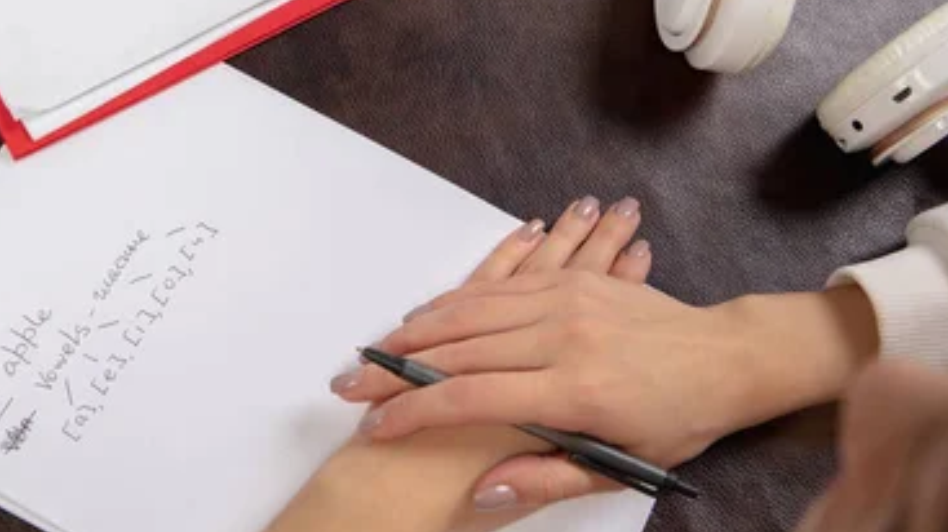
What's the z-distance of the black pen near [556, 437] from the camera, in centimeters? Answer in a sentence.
The range from the camera to the black pen near [556, 437] is 78.3 cm.
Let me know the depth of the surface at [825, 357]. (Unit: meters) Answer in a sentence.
In this image, the depth of the surface at [825, 357] is roughly 0.795 m.
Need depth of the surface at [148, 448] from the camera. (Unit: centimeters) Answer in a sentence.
Relative to the camera, the surface at [148, 448] sits at a depth of 78.7 cm.
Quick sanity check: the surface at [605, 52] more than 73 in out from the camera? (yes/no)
No
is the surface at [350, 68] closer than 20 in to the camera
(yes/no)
No
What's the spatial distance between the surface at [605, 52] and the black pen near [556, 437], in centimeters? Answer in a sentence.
The segment joining the surface at [605, 52] and the black pen near [556, 437] has a length of 18.3 cm.
